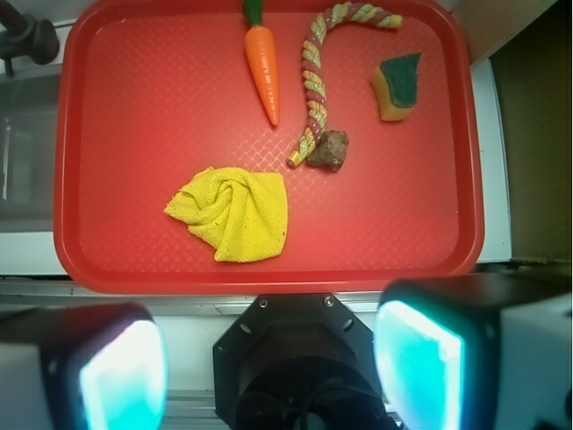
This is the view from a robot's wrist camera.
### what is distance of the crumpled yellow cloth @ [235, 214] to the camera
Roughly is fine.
About 26 centimetres from the camera.

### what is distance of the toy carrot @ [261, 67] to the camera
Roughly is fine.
About 27 centimetres from the camera.

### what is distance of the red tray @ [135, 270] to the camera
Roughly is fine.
About 28 centimetres from the camera.

